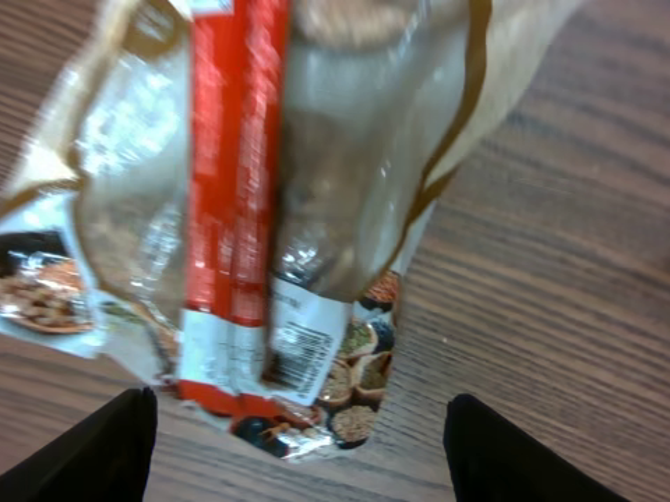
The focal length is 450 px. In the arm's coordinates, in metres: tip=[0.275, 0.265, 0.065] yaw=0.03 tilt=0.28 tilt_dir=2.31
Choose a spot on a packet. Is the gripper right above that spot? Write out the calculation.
Packet: pixel (411, 69)
Going straight down, the gripper lands at: (328, 336)
Error right in the image ≈ 0.019 m
Error up in the image ≈ 0.075 m
Image right, in the arm's axes = (cos(yaw), sin(yaw)) = (cos(0.03), sin(0.03)) = (1.000, 0.030)
Image up, in the arm's axes = (-sin(yaw), cos(yaw)) = (-0.030, 1.000)
Move = error right * image right + error up * image up = 0.019 * (1.000, 0.030) + 0.075 * (-0.030, 1.000) = (0.017, 0.076) m
Goal = tip + move = (0.275, 0.265) + (0.017, 0.076) = (0.292, 0.341) m
Length of the move = sqrt(0.017^2 + 0.076^2) = 0.078 m
Lined up (within 0.02 m)? 0.078 >= 0.02, so no
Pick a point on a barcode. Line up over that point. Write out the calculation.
Barcode: pixel (302, 346)
Going straight down, the gripper lands at: (328, 336)
Error right in the image ≈ -0.008 m
Error up in the image ≈ -0.004 m
Image right, in the arm's axes = (cos(yaw), sin(yaw)) = (cos(0.03), sin(0.03)) = (1.000, 0.030)
Image up, in the arm's axes = (-sin(yaw), cos(yaw)) = (-0.030, 1.000)
Move = error right * image right + error up * image up = -0.008 * (1.000, 0.030) + (-0.004) * (-0.030, 1.000) = (-0.008, -0.004) m
Goal = tip + move = (0.275, 0.265) + (-0.008, -0.004) = (0.267, 0.261) m
Length of the move = sqrt((-0.008)^2 + (-0.004)^2) = 0.009 m
Already lined up (within 0.02 m)? 0.009 < 0.02, so yes
